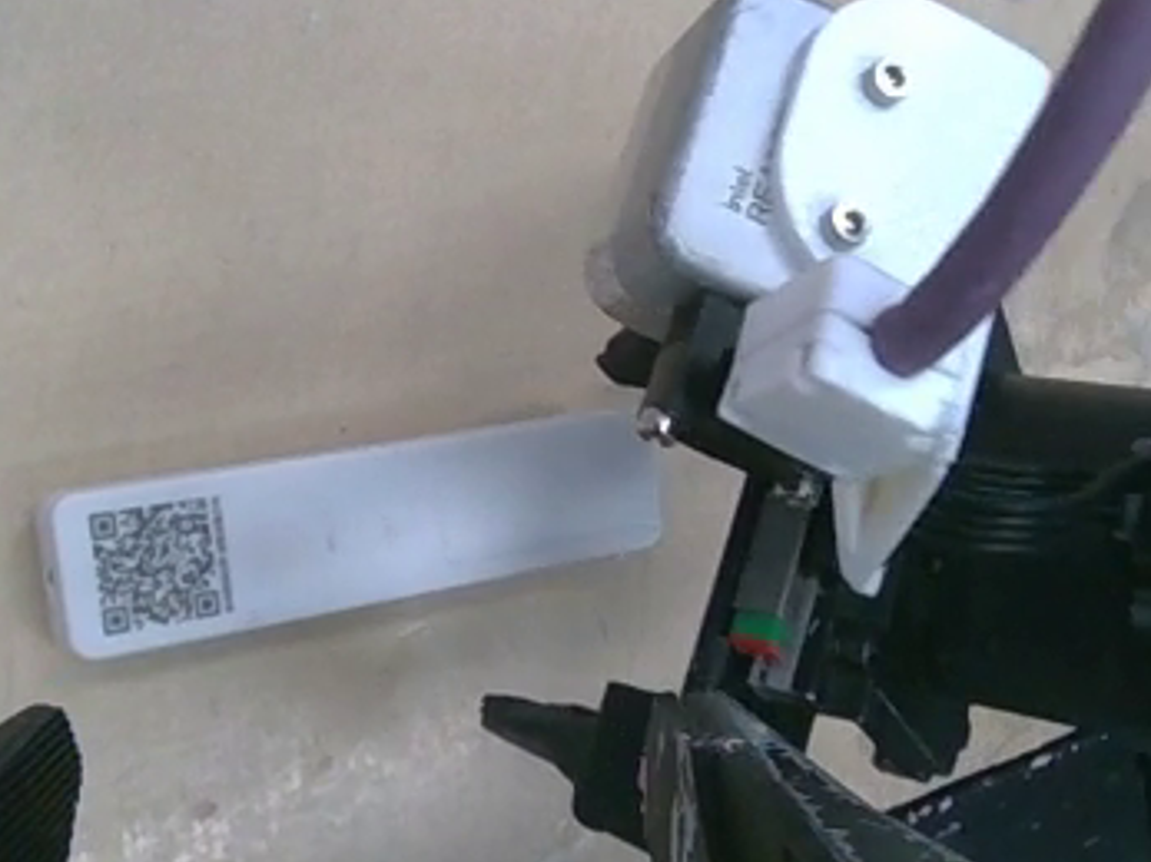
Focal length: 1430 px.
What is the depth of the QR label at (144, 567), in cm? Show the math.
Real span ~ 2.7 cm
Edge pixels: (97, 575), (225, 556)
Apparent span = sqrt((225 - 97)**2 + (575 - 556)**2) = 129 px
Distance = focal length * real span / apparent span = 1430 * 2.7 / 129 = 29.9 cm
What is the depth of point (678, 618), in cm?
38.6
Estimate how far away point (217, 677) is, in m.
0.325
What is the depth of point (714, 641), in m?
0.209
